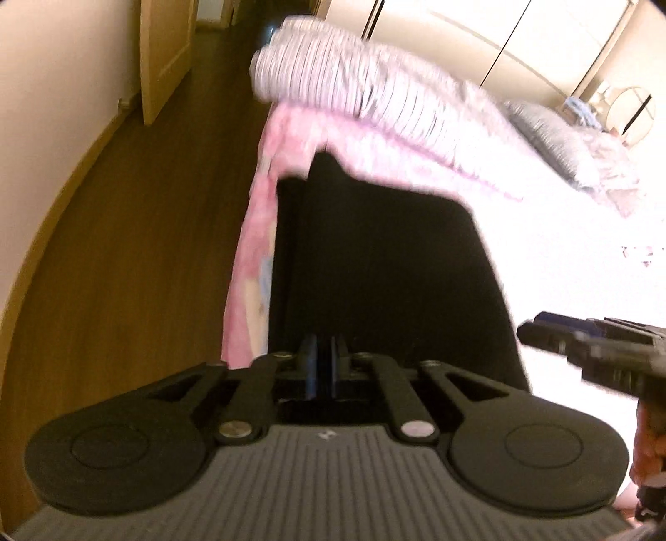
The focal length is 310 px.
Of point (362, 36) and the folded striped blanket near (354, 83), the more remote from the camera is point (362, 36).
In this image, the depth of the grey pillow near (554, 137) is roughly 79.3 cm.
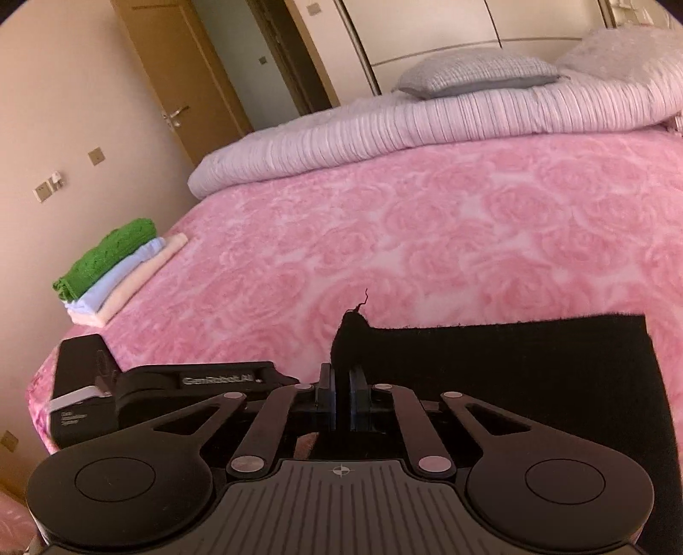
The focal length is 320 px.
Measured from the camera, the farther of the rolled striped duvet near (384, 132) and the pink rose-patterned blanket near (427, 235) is the rolled striped duvet.
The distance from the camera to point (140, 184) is 159.7 cm.
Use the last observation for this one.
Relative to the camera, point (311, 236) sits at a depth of 51.2 cm.
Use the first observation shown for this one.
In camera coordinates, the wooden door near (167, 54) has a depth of 116.5 cm.
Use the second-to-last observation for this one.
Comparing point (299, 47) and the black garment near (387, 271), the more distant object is point (299, 47).
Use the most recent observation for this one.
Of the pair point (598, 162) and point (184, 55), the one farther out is point (184, 55).
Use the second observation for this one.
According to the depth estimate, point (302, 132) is 78.1 cm from the camera.
